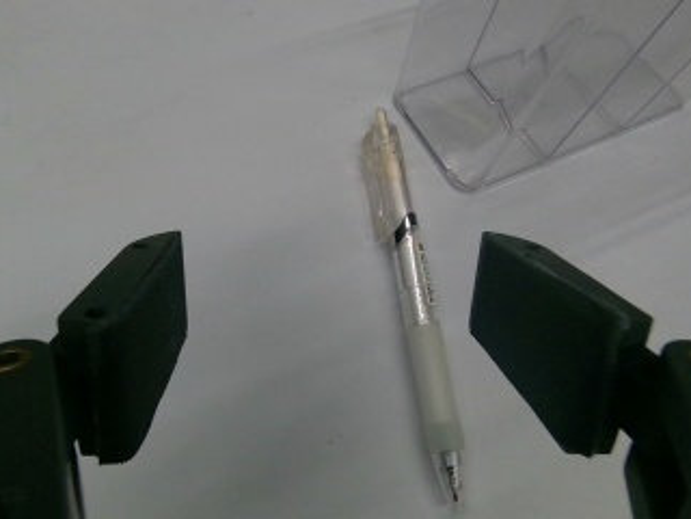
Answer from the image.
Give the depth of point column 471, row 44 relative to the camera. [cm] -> 19.8
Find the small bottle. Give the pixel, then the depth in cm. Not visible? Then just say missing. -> missing
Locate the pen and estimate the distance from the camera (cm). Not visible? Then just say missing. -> column 409, row 282, 17.0 centimetres
